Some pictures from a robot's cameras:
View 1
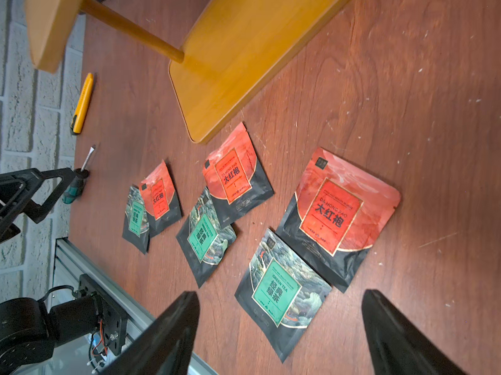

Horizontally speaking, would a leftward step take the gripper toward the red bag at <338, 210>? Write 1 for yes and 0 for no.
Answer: 0
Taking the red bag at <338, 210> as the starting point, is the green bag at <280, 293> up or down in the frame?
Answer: down
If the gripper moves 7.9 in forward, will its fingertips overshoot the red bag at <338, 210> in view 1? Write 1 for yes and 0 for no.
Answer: 1
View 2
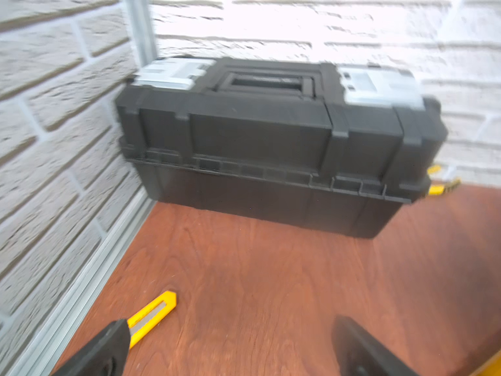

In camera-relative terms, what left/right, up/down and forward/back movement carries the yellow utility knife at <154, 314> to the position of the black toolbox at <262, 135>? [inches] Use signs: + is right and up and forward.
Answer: (5.3, 8.3, -0.4)
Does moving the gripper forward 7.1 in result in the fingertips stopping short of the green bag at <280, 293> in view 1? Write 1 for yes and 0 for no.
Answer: 0
